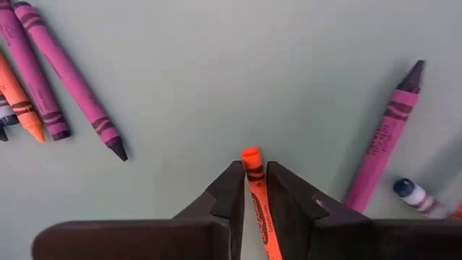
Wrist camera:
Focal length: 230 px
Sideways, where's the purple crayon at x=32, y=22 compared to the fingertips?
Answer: Left: 10.2 cm
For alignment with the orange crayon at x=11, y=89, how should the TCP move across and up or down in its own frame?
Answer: Left: 11.9 cm; up: 3.6 cm
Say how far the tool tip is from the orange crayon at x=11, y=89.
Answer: 12.6 cm
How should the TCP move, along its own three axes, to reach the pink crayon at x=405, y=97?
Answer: Right: 5.9 cm; up: 3.7 cm; back: 0.5 cm
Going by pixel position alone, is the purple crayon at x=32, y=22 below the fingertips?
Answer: No
